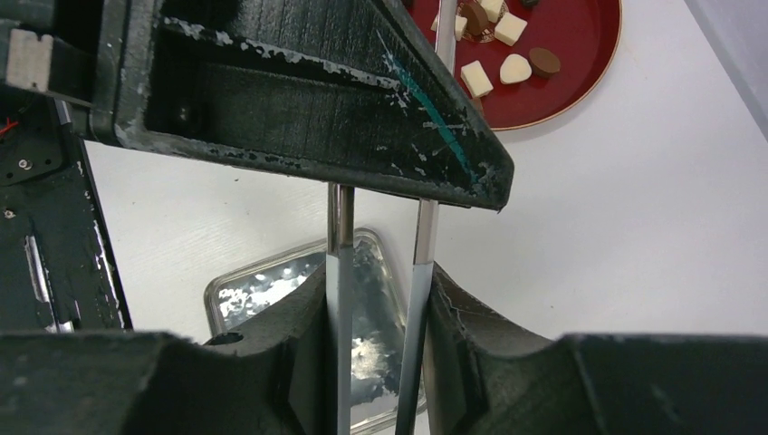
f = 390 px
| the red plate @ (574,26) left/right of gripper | Right. |
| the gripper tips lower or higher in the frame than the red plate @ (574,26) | Lower. |
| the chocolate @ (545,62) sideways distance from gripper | 18 cm right. |
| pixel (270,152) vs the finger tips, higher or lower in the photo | Higher. |
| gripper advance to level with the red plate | 37 cm. |
